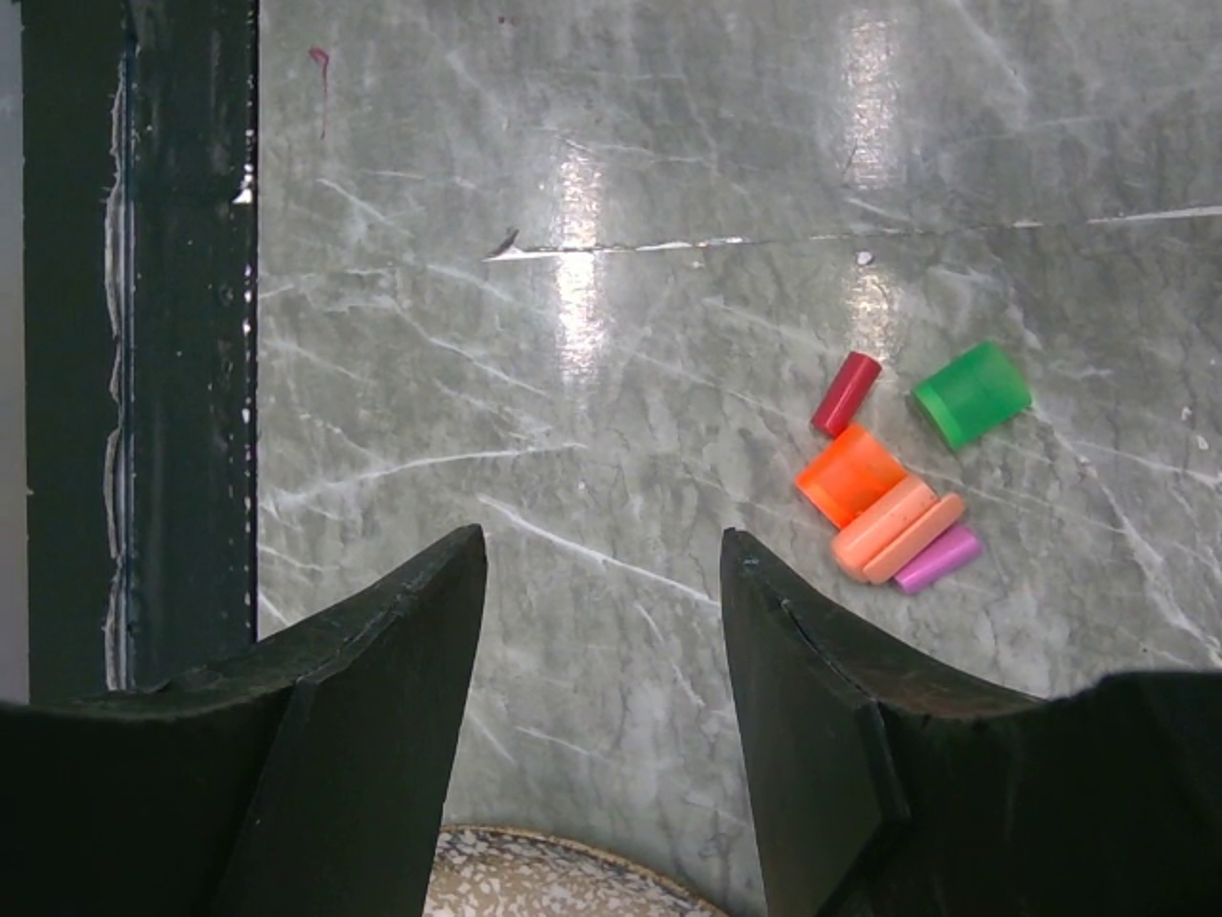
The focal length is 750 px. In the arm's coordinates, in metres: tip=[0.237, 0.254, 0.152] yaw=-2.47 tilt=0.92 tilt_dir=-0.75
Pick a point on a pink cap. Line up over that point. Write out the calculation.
Pink cap: pixel (957, 545)
Going straight down, the gripper lands at: (685, 513)
Error right in the image ~ 0.095 m
Error up in the image ~ -0.009 m
Image right, in the arm's axes = (cos(yaw), sin(yaw)) = (cos(-2.47), sin(-2.47)) = (-0.783, -0.622)
Image up, in the arm's axes = (-sin(yaw), cos(yaw)) = (0.622, -0.783)
Move = error right * image right + error up * image up = 0.095 * (-0.783, -0.622) + (-0.009) * (0.622, -0.783) = (-0.080, -0.052) m
Target = tip + move = (0.237, 0.254) + (-0.080, -0.052) = (0.157, 0.202) m
Length of the move = sqrt((-0.080)**2 + (-0.052)**2) = 0.095 m
Lined up before moving (within 0.02 m)? 0.095 >= 0.02, so no
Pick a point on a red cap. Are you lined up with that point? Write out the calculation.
Red cap: pixel (860, 371)
Going straight down, the gripper lands at: (685, 513)
Error right in the image ~ 0.064 m
Error up in the image ~ 0.051 m
Image right, in the arm's axes = (cos(yaw), sin(yaw)) = (cos(-2.47), sin(-2.47)) = (-0.783, -0.622)
Image up, in the arm's axes = (-sin(yaw), cos(yaw)) = (0.622, -0.783)
Move = error right * image right + error up * image up = 0.064 * (-0.783, -0.622) + 0.051 * (0.622, -0.783) = (-0.018, -0.080) m
Target = tip + move = (0.237, 0.254) + (-0.018, -0.080) = (0.219, 0.174) m
Length of the move = sqrt((-0.018)**2 + (-0.080)**2) = 0.082 m
Lined up (within 0.02 m)? 0.082 >= 0.02, so no
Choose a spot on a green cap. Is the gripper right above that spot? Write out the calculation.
Green cap: pixel (978, 392)
Going straight down, the gripper lands at: (685, 513)
Error right in the image ~ 0.102 m
Error up in the image ~ 0.043 m
Image right, in the arm's axes = (cos(yaw), sin(yaw)) = (cos(-2.47), sin(-2.47)) = (-0.783, -0.622)
Image up, in the arm's axes = (-sin(yaw), cos(yaw)) = (0.622, -0.783)
Move = error right * image right + error up * image up = 0.102 * (-0.783, -0.622) + 0.043 * (0.622, -0.783) = (-0.053, -0.097) m
Target = tip + move = (0.237, 0.254) + (-0.053, -0.097) = (0.184, 0.157) m
Length of the move = sqrt((-0.053)**2 + (-0.097)**2) = 0.111 m
Lined up (within 0.02 m)? 0.111 >= 0.02, so no
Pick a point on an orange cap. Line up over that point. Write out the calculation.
Orange cap: pixel (854, 469)
Going straight down, the gripper lands at: (685, 513)
Error right in the image ~ 0.061 m
Error up in the image ~ 0.017 m
Image right, in the arm's axes = (cos(yaw), sin(yaw)) = (cos(-2.47), sin(-2.47)) = (-0.783, -0.622)
Image up, in the arm's axes = (-sin(yaw), cos(yaw)) = (0.622, -0.783)
Move = error right * image right + error up * image up = 0.061 * (-0.783, -0.622) + 0.017 * (0.622, -0.783) = (-0.037, -0.051) m
Target = tip + move = (0.237, 0.254) + (-0.037, -0.051) = (0.200, 0.203) m
Length of the move = sqrt((-0.037)**2 + (-0.051)**2) = 0.063 m
Lined up before moving (within 0.02 m)? 0.063 >= 0.02, so no
